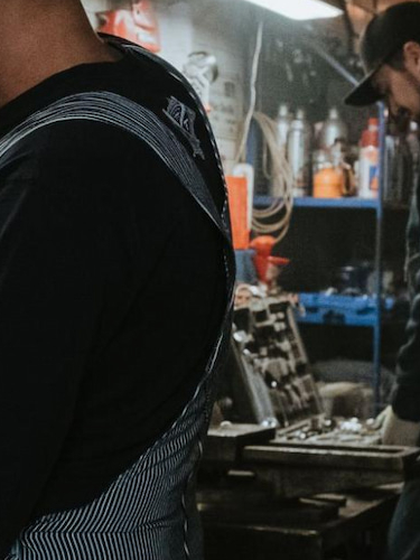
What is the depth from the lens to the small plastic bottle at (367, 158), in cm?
539.6
